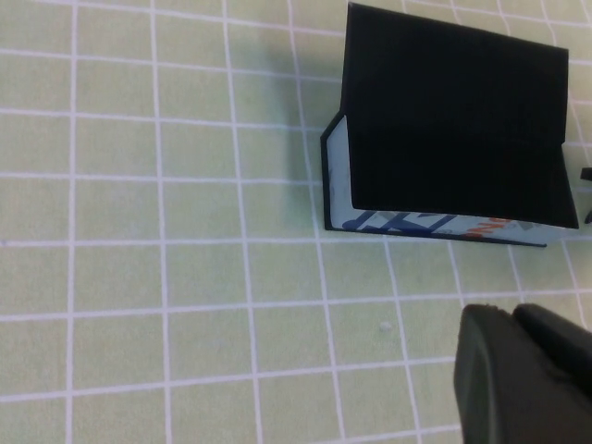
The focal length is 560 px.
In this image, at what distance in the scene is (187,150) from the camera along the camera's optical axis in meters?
0.345

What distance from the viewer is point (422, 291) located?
1.188 feet

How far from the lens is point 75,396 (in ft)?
0.925

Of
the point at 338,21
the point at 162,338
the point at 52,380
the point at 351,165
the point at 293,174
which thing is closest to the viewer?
the point at 52,380

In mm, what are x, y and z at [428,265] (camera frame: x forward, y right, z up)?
(371, 90, -24)

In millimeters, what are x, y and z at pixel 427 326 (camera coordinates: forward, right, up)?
(355, 86, -61)

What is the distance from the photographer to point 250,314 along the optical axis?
12.68 inches

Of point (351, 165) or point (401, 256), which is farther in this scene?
point (401, 256)

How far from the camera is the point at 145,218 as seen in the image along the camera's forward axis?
0.323 meters

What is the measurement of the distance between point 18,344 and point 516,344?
0.260 m

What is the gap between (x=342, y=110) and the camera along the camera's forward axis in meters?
0.346

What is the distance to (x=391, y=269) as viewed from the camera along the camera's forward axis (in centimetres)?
36.1

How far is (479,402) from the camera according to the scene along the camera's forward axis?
0.309 ft

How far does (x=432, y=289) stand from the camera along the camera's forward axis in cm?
36.5

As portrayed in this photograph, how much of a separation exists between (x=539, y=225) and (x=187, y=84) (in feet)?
0.809

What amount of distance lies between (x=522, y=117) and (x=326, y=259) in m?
0.167

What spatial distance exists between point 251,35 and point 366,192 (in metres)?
0.146

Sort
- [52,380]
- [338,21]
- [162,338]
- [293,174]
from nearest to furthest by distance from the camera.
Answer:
[52,380] < [162,338] < [293,174] < [338,21]

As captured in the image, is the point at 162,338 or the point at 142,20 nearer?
the point at 162,338

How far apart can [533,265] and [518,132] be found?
0.094m

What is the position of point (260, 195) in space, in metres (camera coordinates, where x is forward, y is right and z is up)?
(0.350, -0.020, 0.022)

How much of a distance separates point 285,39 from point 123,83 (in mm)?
119

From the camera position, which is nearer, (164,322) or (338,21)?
(164,322)
